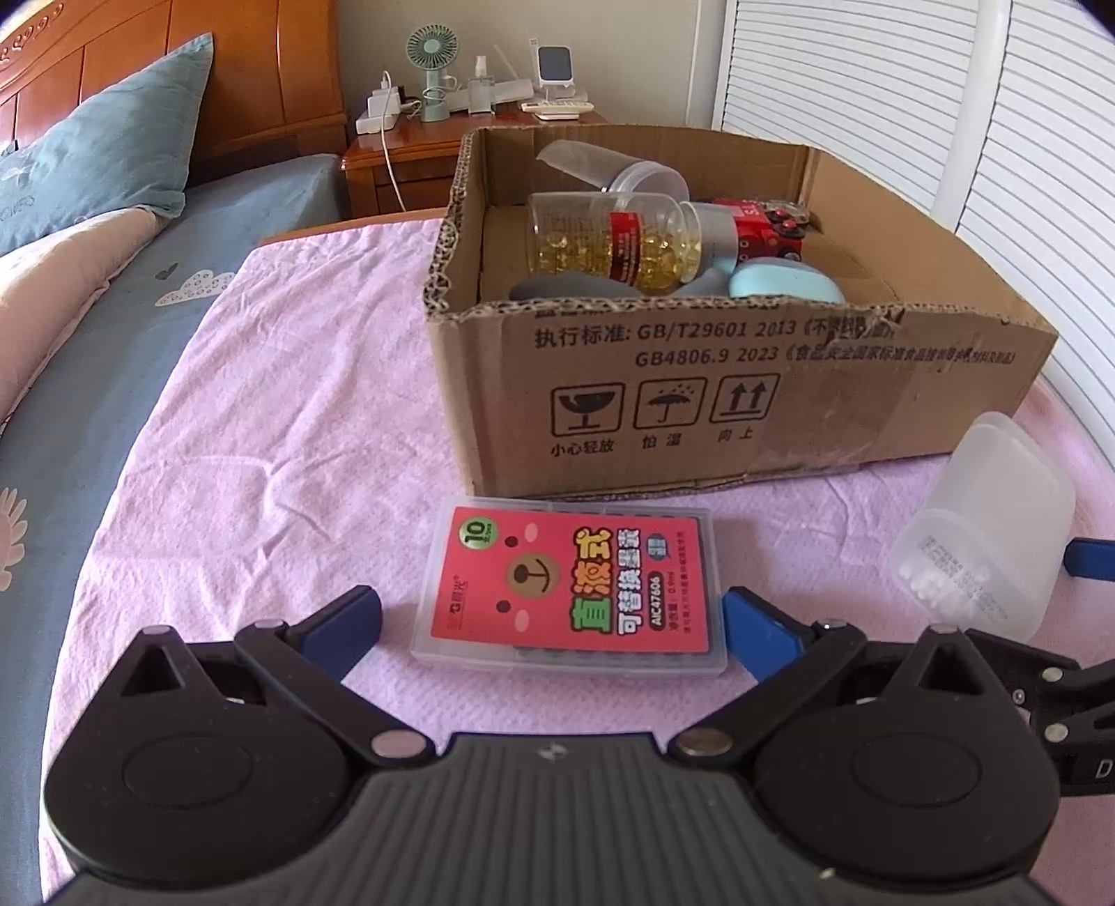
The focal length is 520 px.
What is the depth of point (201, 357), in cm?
23.1
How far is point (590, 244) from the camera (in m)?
0.20
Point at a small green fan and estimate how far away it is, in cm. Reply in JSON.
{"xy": [431, 48], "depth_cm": 71.2}
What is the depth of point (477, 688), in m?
0.13
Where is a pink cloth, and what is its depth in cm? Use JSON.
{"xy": [288, 470], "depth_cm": 18.3}
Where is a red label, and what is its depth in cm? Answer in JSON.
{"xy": [524, 577], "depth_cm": 14.6}
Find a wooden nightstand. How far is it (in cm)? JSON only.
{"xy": [424, 149], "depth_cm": 68.7}
